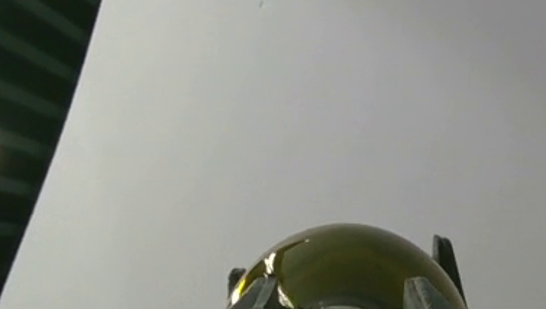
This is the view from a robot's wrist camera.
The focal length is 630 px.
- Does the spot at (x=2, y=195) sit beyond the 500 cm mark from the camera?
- no
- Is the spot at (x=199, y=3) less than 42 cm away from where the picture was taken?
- no
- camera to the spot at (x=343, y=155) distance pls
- about 68.2 cm
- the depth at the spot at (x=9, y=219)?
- about 233.9 cm
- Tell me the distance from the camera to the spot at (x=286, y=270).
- about 15.5 cm
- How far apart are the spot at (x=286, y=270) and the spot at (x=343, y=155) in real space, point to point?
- about 53.3 cm
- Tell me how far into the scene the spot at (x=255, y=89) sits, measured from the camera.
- about 73.3 cm
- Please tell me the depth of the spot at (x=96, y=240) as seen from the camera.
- about 77.4 cm
